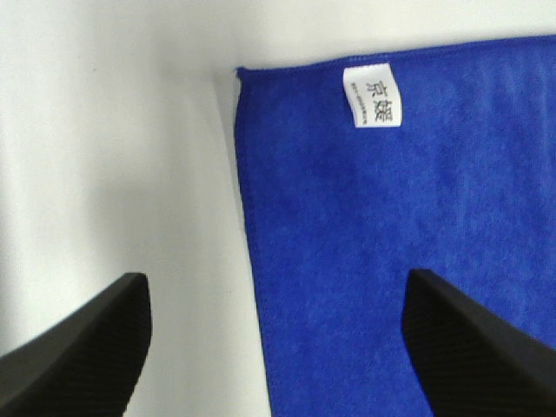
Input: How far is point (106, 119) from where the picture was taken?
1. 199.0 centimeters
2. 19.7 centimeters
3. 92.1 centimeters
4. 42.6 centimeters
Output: 2. 19.7 centimeters
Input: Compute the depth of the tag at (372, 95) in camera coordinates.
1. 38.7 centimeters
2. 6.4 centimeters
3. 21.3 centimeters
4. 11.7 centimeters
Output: 3. 21.3 centimeters
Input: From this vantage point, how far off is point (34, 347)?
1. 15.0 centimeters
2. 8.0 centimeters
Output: 2. 8.0 centimeters
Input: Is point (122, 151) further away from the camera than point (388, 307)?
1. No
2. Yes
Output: 1. No
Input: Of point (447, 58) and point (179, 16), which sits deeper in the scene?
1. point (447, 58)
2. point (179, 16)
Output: 1. point (447, 58)
